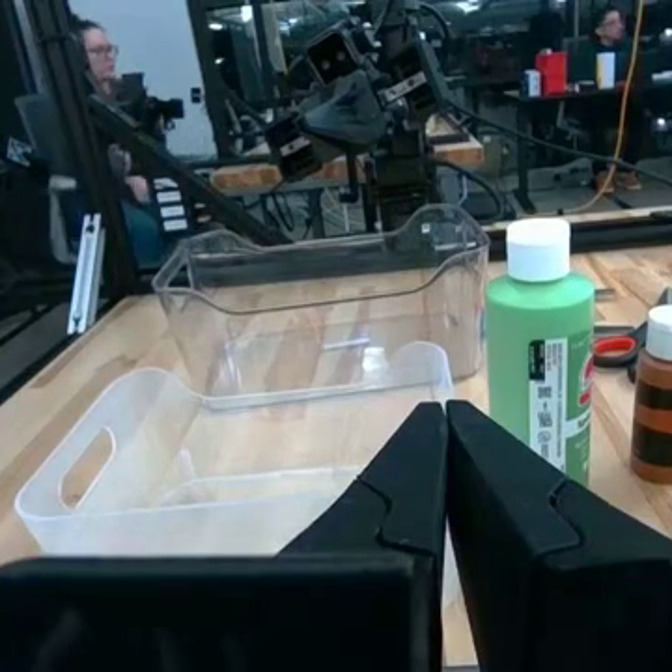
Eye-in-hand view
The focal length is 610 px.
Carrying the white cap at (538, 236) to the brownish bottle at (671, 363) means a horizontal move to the right in the frame.
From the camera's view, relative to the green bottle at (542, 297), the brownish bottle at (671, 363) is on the right.
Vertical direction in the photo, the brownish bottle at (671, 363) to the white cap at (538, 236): up.
